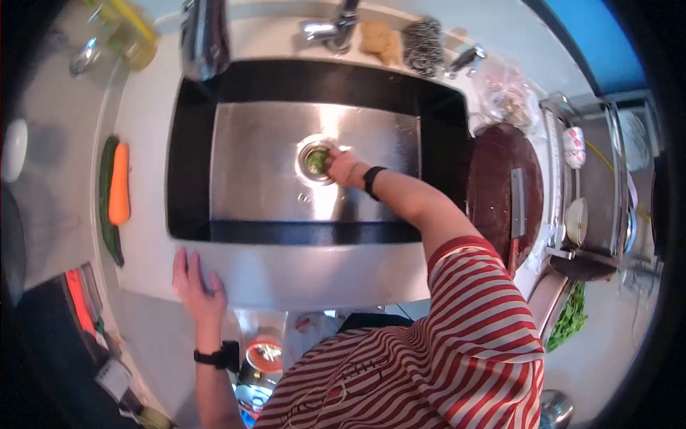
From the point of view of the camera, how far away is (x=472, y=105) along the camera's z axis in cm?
40.7

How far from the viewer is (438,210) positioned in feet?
0.867

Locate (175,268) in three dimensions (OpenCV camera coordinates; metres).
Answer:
(-0.278, 0.110, 0.302)

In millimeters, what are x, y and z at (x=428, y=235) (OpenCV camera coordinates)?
(126, 39, 273)

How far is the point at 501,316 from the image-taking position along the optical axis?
123 mm

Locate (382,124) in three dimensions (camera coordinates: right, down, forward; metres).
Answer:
(0.141, -0.237, 0.602)

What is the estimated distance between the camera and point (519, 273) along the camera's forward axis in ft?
1.735

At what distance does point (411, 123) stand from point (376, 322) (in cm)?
54.8

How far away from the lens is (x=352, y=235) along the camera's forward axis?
803 mm

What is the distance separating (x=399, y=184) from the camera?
1.131 feet

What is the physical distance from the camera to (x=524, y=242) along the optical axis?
41.9 centimetres

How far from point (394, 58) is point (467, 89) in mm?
201

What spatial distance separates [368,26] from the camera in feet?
1.089

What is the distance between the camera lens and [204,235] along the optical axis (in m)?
0.509
